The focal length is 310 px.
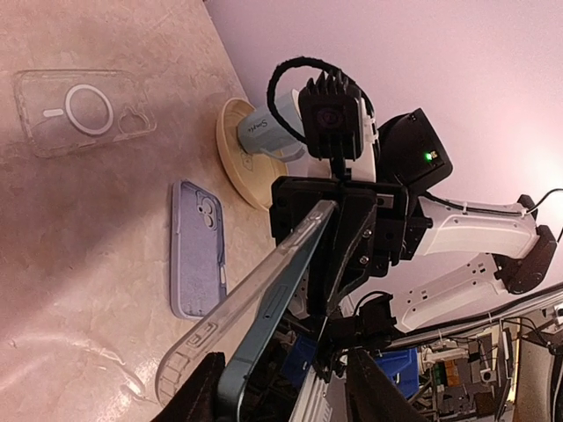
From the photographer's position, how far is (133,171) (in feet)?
0.91

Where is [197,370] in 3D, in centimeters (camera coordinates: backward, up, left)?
(-7.8, -4.5, 2.4)

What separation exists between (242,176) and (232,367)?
40.0cm

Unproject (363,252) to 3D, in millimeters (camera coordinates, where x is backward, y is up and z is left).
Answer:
(-204, -28, -55)

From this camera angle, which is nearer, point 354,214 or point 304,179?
point 354,214

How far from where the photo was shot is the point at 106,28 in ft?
0.91

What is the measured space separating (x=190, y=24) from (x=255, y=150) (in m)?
0.26

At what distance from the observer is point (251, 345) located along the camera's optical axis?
0.09 m

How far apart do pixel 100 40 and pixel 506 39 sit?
699 mm

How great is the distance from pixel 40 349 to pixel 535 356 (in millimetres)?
5125

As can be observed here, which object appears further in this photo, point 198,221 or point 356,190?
point 198,221

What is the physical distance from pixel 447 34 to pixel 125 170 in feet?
2.02

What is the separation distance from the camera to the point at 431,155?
24.9 centimetres

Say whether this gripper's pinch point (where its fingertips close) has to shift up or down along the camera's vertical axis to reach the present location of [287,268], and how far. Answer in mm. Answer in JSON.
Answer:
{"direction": "up", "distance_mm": 27}

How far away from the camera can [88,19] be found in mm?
252

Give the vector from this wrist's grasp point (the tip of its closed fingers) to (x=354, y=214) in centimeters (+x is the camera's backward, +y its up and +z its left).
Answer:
(-9.6, 4.9, -4.3)

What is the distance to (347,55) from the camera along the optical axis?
57.4cm

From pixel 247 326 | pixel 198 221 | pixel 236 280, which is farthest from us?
pixel 236 280

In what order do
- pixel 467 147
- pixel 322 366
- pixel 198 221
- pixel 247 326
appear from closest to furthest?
pixel 247 326, pixel 198 221, pixel 322 366, pixel 467 147

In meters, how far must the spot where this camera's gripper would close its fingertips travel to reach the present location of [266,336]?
0.01

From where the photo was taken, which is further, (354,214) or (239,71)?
(239,71)

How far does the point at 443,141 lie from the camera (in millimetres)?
570

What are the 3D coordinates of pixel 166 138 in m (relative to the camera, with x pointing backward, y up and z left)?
(-0.336, 0.085, 0.134)

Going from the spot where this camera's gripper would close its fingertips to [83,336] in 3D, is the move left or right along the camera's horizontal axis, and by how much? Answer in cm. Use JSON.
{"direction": "left", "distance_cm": 14.5}

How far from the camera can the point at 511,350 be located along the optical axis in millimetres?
562

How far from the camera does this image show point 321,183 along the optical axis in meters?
0.23

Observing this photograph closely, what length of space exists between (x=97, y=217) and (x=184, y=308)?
119 mm
